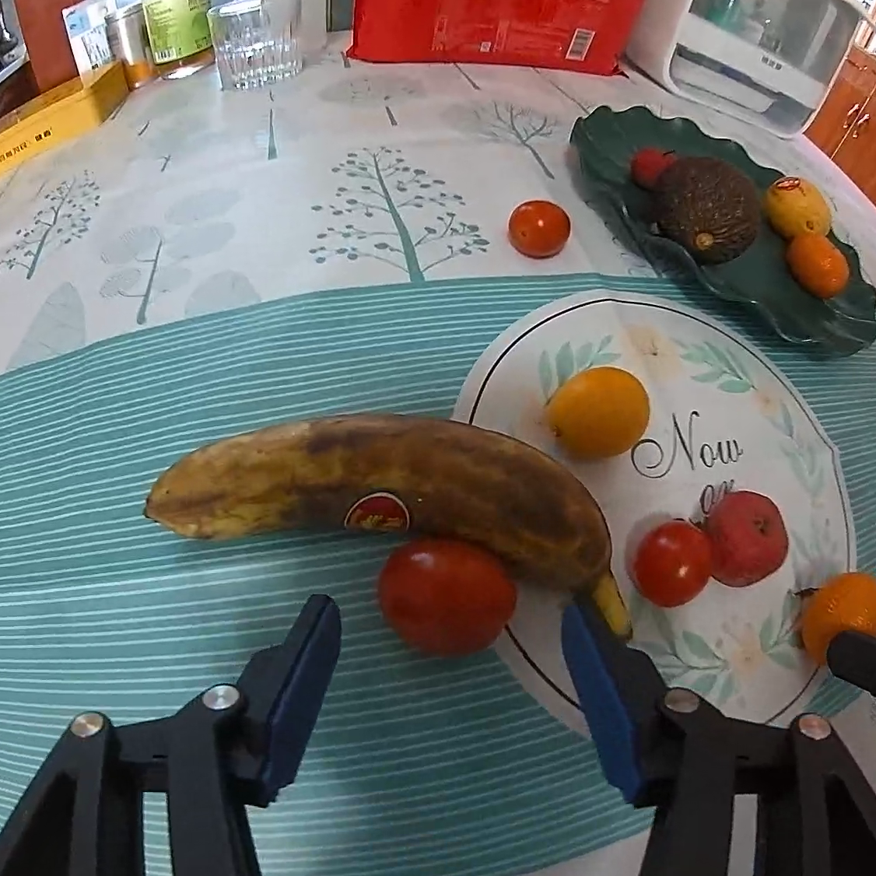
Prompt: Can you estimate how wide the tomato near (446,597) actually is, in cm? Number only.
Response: 3.6

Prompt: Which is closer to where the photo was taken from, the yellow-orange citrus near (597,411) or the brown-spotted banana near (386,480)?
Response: brown-spotted banana

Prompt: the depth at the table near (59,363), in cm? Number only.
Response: 16.4

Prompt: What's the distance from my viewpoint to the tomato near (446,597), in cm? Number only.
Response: 12.0

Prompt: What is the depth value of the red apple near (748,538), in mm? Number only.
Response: 135

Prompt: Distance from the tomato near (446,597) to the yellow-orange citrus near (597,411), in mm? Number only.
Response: 77

